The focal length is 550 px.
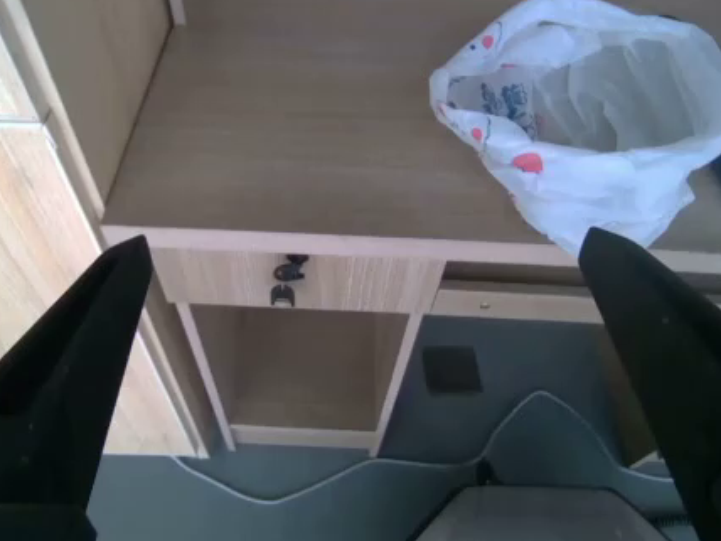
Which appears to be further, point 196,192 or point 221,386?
point 221,386

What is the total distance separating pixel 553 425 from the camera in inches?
44.47

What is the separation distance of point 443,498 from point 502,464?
0.432 ft

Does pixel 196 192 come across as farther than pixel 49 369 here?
Yes

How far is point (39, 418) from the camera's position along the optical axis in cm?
7.5

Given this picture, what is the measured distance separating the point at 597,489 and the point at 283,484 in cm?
54.0

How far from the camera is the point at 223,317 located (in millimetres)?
848

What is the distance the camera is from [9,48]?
335mm

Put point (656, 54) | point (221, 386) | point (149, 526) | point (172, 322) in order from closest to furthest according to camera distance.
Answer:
point (656, 54) < point (172, 322) < point (221, 386) < point (149, 526)

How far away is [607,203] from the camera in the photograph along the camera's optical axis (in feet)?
1.495

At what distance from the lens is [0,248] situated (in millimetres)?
489

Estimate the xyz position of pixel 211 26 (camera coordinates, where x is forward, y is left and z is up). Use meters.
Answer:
(0.665, 0.184, 0.301)

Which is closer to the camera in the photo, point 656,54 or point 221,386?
point 656,54

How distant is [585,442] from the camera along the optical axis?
3.658 feet

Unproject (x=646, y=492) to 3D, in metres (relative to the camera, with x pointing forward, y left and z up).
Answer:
(1.083, -0.538, -0.423)

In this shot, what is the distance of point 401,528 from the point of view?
3.311ft

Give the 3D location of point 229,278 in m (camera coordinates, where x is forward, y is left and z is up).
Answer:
(0.541, 0.131, -0.010)

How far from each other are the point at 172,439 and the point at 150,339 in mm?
321

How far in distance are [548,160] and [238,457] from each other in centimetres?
85.6

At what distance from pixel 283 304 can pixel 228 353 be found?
1.258 ft

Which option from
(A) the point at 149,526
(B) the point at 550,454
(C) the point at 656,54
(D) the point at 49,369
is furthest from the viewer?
(B) the point at 550,454

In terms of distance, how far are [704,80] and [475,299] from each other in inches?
11.72

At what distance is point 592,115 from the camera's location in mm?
608
